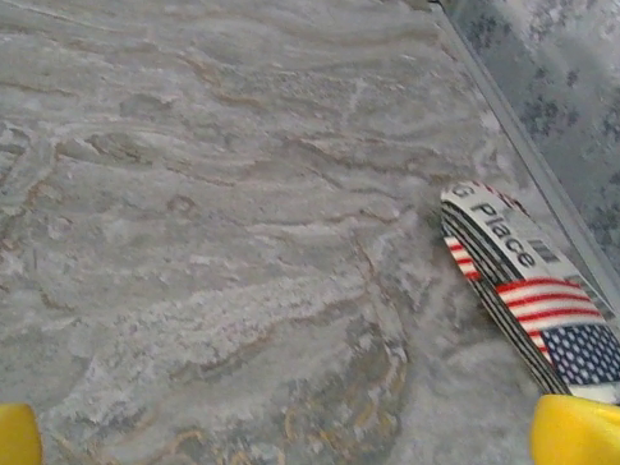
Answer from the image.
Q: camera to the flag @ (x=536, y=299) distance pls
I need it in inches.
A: 9.4 inches, roughly.
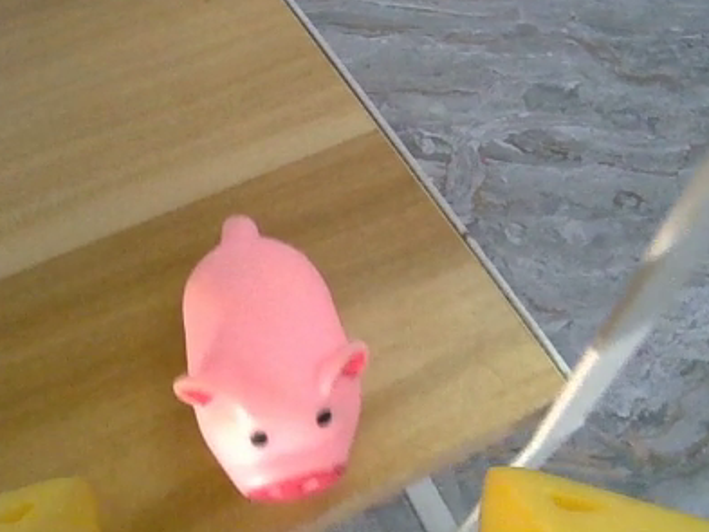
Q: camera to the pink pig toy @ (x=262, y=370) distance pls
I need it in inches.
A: 4.7 inches, roughly.
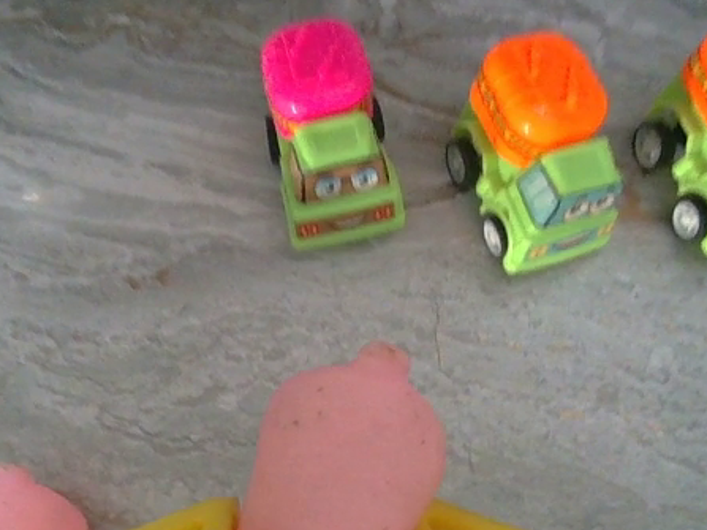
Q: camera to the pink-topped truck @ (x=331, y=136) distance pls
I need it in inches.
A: 5.7 inches, roughly.
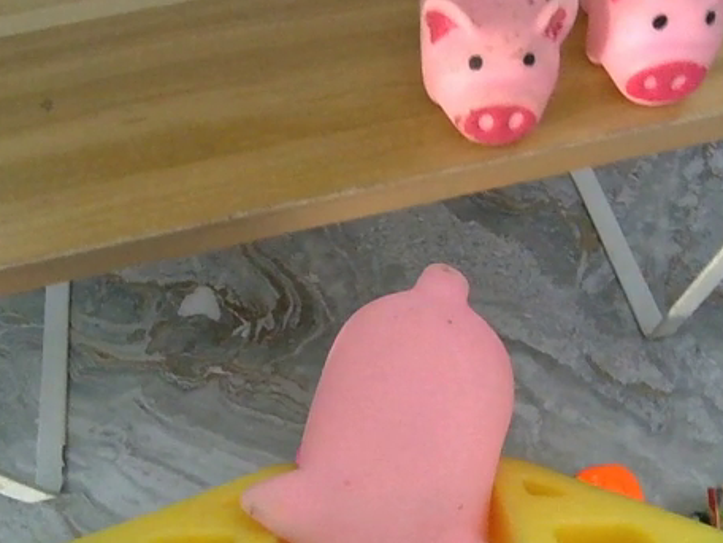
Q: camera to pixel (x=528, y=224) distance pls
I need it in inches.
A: 12.6 inches, roughly.
